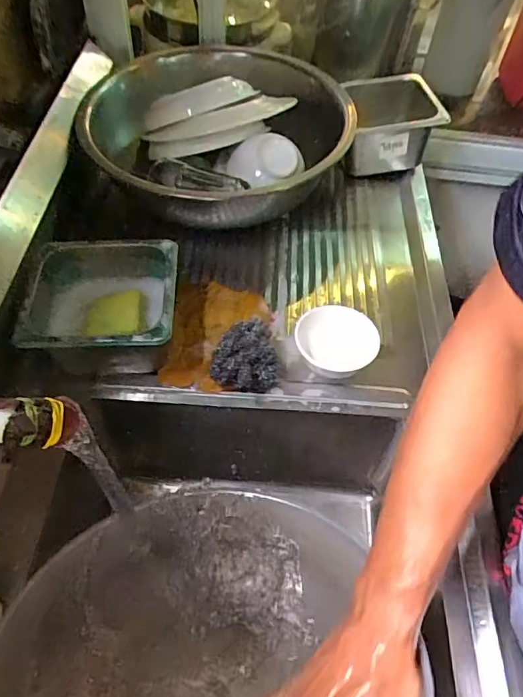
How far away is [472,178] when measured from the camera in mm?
1099

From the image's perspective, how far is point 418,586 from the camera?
36.6 cm

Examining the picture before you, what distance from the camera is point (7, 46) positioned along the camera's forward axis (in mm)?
695

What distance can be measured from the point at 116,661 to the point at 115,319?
0.363 m

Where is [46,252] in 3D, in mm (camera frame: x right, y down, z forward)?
(-265, -118, 623)

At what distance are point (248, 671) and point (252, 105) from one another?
0.757m

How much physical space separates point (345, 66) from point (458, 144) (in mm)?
309

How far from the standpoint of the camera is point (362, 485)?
2.616 ft

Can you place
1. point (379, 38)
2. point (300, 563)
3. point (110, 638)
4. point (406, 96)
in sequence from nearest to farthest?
1. point (110, 638)
2. point (300, 563)
3. point (406, 96)
4. point (379, 38)

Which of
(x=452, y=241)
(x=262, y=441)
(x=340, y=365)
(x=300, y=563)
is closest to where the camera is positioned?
(x=300, y=563)

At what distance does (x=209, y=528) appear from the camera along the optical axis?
53.0 centimetres

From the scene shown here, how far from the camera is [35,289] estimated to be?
606 mm

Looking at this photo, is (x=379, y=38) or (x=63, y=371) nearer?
(x=63, y=371)

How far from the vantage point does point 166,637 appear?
47.3cm

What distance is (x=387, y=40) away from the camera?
3.669 feet

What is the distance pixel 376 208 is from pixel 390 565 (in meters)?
0.743

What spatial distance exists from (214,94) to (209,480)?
612mm

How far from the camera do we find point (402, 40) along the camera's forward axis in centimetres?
115.3

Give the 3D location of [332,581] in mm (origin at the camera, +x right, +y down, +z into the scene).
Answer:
(68, 225, 489)

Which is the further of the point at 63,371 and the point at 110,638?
the point at 63,371

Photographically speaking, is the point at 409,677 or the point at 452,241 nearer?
the point at 409,677

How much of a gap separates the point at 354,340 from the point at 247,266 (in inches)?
11.24

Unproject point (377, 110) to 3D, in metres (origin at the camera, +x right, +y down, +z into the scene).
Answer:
(0.208, -0.429, 0.932)
